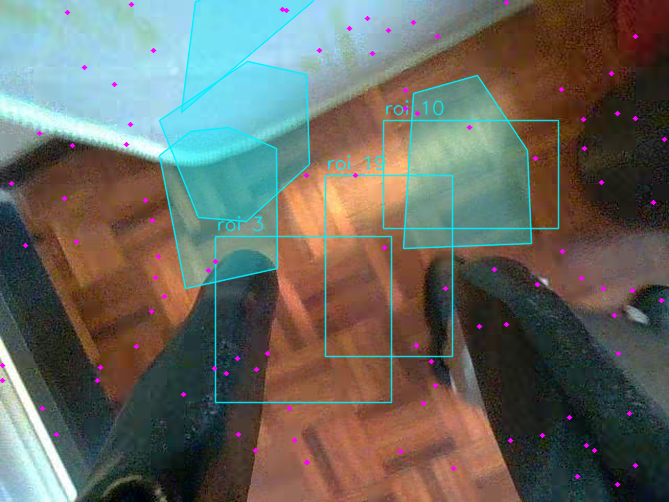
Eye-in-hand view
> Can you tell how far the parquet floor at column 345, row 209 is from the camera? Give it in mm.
643mm
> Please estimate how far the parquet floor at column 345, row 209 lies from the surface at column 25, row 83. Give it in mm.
404mm
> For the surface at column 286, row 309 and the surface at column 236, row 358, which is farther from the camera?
the surface at column 286, row 309
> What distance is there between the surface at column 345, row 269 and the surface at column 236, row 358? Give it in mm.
592mm
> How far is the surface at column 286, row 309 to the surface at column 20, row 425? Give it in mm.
518mm
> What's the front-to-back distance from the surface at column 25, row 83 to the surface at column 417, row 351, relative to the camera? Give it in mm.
275mm
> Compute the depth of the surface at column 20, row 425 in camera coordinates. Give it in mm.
733mm
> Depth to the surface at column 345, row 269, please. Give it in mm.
655mm
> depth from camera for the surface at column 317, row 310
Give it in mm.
665mm
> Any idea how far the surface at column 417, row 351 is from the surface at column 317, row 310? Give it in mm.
166mm
